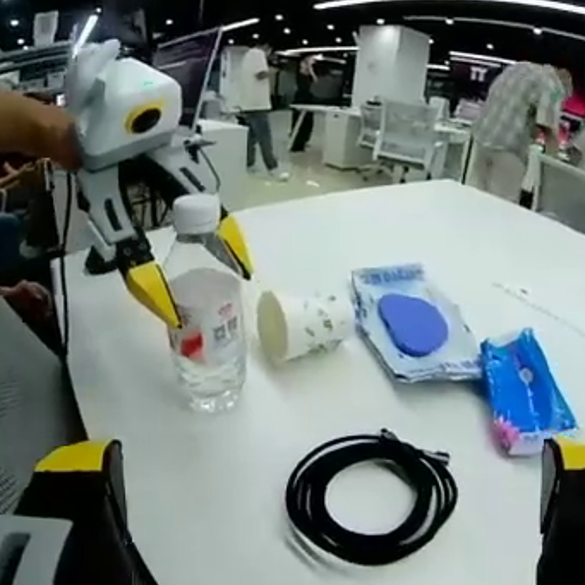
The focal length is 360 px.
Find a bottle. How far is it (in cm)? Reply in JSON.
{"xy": [199, 268], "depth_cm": 22.6}
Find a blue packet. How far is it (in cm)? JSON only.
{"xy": [532, 410], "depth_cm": 28.9}
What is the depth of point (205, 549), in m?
0.183
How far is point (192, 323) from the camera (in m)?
0.232
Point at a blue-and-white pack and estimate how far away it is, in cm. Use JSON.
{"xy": [455, 362], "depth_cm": 35.4}
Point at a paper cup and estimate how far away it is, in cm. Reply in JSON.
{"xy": [295, 325], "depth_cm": 33.1}
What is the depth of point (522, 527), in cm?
20.6
